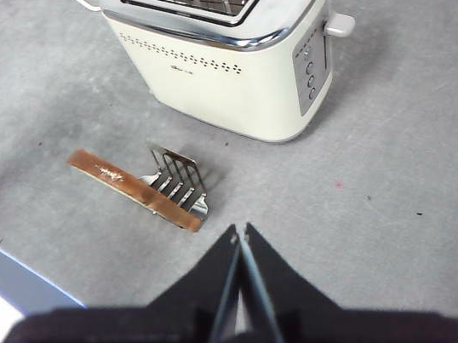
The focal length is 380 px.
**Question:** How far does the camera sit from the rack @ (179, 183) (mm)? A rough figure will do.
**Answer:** Its depth is about 494 millimetres.

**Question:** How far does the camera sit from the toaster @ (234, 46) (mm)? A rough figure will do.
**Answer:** Its depth is about 354 millimetres.

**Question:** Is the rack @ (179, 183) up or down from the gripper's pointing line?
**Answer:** It's down.

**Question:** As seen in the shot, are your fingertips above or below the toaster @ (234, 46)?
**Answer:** The fingertips appear below the toaster @ (234, 46) in the shot.

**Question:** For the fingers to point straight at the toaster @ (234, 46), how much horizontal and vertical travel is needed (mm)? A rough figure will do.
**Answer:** Roughly 6 millimetres left and 41 millimetres up.

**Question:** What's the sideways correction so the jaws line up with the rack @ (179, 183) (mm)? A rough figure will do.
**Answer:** Should be 80 millimetres left.

